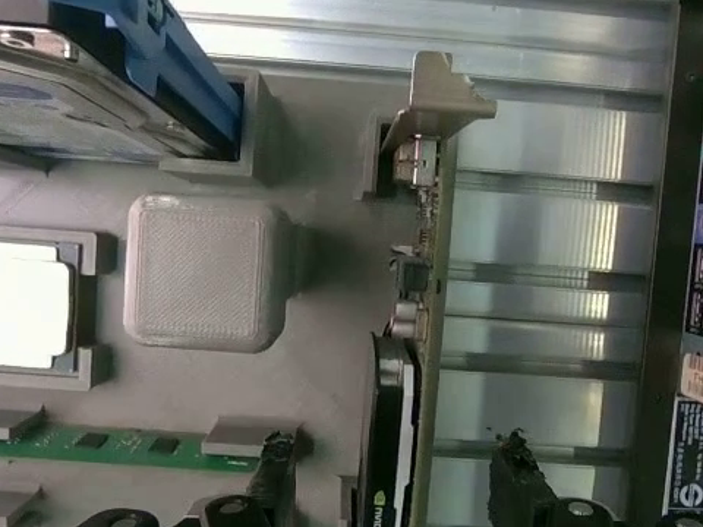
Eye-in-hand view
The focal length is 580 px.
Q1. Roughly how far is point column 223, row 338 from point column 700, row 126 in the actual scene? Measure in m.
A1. 0.22 m

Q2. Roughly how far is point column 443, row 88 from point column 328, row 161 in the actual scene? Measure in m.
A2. 0.13 m

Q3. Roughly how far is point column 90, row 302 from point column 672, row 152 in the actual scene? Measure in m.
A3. 0.25 m

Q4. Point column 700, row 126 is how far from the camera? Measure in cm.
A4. 23 cm

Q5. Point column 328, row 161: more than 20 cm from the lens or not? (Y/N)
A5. Y

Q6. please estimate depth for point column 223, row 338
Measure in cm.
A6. 11 cm

